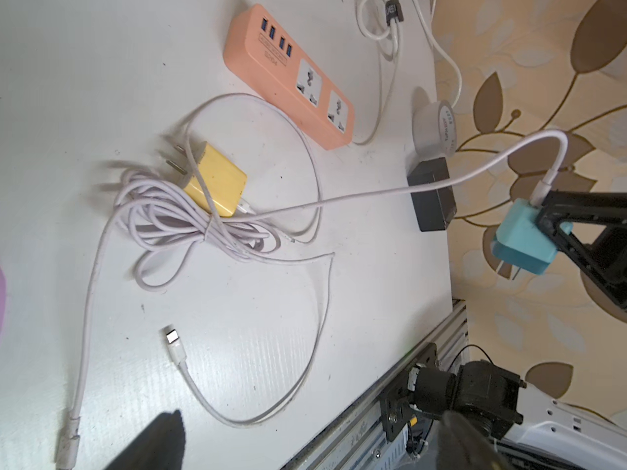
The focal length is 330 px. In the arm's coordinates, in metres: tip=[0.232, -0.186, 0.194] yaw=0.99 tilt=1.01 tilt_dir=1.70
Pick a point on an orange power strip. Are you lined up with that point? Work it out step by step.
Orange power strip: at (264, 55)
Where the gripper would land if it went straight down: (93, 351)
Offset right in the picture ~ 0.103 m
Offset up in the picture ~ 0.222 m
Picture right, in the arm's axes = (cos(yaw), sin(yaw)) = (cos(0.99), sin(0.99)) = (0.549, 0.836)
Picture up, in the arm's axes = (-sin(yaw), cos(yaw)) = (-0.836, 0.549)
Move = offset right * picture right + offset up * picture up = 0.103 * (0.549, 0.836) + 0.222 * (-0.836, 0.549) = (-0.129, 0.208) m
New position = tip + move = (0.232, -0.186) + (-0.129, 0.208) = (0.103, 0.022) m
Distance to move = sqrt((-0.129)**2 + 0.208**2) = 0.245 m
Lined up (within 0.02 m)? 0.245 >= 0.02, so no
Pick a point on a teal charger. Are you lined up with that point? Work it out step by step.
Teal charger: at (524, 247)
Where the gripper would land if it went straight down: (93, 351)
Offset right in the picture ~ 0.243 m
Offset up in the picture ~ 0.065 m
Picture right, in the arm's axes = (cos(yaw), sin(yaw)) = (cos(0.99), sin(0.99)) = (0.549, 0.836)
Picture up, in the arm's axes = (-sin(yaw), cos(yaw)) = (-0.836, 0.549)
Move = offset right * picture right + offset up * picture up = 0.243 * (0.549, 0.836) + 0.065 * (-0.836, 0.549) = (0.079, 0.239) m
New position = tip + move = (0.232, -0.186) + (0.079, 0.239) = (0.311, 0.053) m
Distance to move = sqrt(0.079**2 + 0.239**2) = 0.252 m
Lined up (within 0.02 m)? 0.252 >= 0.02, so no
